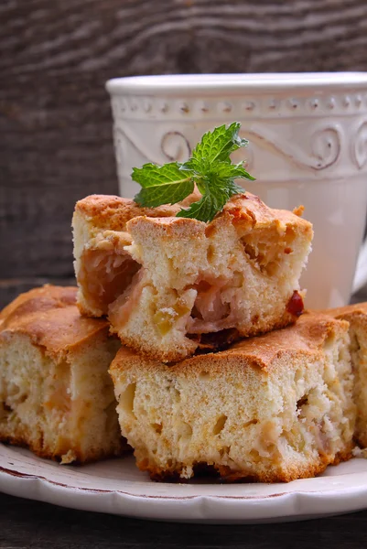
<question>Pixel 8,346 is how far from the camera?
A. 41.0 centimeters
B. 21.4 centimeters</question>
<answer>A</answer>
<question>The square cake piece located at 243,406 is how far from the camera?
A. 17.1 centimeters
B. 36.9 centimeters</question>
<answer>B</answer>
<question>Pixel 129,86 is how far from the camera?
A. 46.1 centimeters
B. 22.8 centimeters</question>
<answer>A</answer>
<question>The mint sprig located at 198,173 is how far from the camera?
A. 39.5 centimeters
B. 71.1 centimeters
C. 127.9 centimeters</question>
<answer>A</answer>
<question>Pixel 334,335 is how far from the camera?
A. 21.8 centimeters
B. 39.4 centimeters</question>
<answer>B</answer>
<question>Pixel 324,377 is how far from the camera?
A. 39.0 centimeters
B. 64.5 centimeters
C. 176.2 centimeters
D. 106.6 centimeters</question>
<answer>A</answer>
